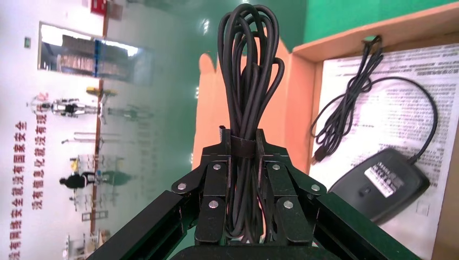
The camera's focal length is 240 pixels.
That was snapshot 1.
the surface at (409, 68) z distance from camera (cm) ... 22.9
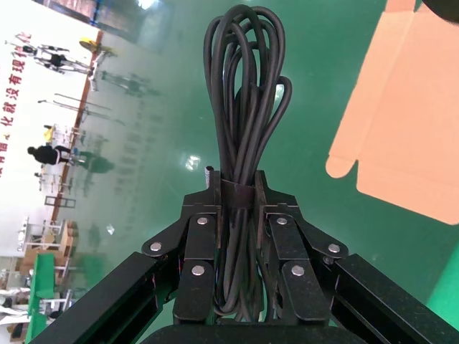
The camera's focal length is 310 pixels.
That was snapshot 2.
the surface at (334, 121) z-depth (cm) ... 58.1
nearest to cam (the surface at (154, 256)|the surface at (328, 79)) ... surface at (154, 256)
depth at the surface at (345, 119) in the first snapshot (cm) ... 27.4
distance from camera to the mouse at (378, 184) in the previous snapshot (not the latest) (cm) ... 24.3
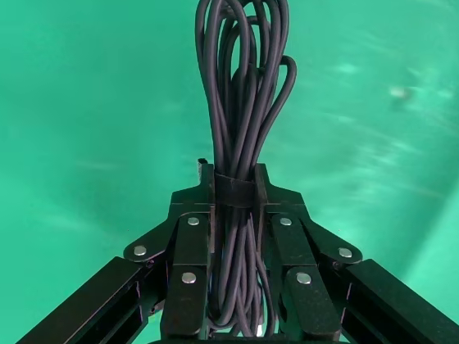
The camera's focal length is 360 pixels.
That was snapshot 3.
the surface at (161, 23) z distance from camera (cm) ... 21.5
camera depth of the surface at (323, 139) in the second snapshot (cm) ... 59.7
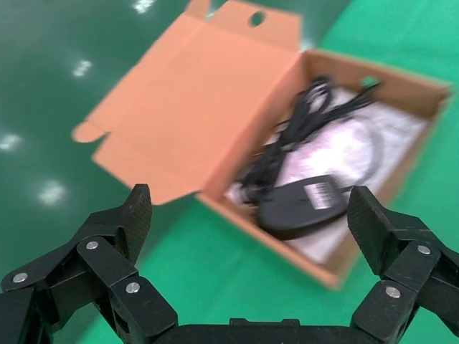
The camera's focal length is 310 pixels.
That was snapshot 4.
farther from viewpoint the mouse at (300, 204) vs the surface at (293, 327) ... mouse at (300, 204)
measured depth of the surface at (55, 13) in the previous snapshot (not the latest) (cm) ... 21.6
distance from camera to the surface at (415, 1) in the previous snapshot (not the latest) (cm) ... 20.9
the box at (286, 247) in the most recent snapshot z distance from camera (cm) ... 32.4
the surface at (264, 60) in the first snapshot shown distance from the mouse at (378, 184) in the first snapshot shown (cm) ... 19.1
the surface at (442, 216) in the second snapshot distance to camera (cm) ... 41.5
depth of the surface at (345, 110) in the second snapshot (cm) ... 56.2
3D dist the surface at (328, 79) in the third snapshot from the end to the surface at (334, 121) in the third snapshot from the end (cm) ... 9.1
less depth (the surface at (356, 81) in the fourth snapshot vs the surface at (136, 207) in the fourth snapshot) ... surface at (136, 207) in the fourth snapshot
